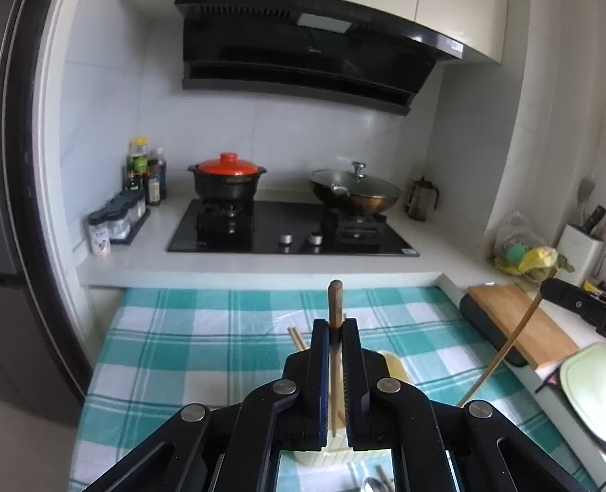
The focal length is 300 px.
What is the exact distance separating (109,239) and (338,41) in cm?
94.2

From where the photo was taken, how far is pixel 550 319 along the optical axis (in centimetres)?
58.7

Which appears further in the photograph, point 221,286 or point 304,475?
point 221,286

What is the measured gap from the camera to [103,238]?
65.5 centimetres

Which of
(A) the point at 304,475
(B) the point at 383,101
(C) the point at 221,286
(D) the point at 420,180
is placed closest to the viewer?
(A) the point at 304,475

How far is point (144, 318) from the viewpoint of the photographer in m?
0.584

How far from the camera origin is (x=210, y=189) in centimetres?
84.8

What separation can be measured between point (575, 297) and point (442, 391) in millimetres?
430

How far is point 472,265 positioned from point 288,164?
2.657 ft

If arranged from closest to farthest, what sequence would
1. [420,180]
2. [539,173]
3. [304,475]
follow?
[304,475] < [539,173] < [420,180]

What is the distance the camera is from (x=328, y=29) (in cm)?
77.9

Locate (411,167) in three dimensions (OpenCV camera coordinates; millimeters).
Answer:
(499, -370, 1277)

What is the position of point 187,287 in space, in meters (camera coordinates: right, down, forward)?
(-0.287, 0.101, 0.687)

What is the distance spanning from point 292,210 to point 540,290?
38.58 inches

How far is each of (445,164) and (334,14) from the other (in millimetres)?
776

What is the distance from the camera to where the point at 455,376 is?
52.3 centimetres

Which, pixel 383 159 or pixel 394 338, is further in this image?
pixel 383 159

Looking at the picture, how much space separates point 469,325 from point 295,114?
97.7 cm

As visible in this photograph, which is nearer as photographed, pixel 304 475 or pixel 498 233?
pixel 304 475

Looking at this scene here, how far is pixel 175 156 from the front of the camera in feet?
3.541

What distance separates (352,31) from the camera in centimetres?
76.8

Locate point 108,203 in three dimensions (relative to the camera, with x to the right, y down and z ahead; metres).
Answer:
(-0.637, -0.138, 0.804)

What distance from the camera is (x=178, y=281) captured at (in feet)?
2.222
